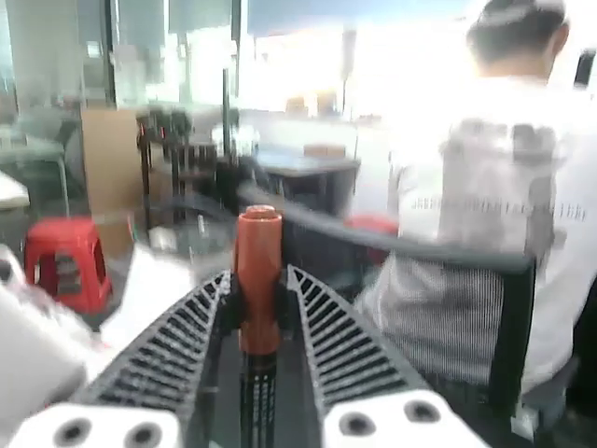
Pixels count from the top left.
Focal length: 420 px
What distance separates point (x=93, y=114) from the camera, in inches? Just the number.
91.0
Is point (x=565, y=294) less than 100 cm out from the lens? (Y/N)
Y
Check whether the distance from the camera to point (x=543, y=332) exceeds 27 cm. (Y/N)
Y
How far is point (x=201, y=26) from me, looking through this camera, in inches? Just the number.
108.9
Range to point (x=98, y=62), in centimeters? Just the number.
275.9
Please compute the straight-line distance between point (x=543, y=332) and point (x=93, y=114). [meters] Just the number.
2.333
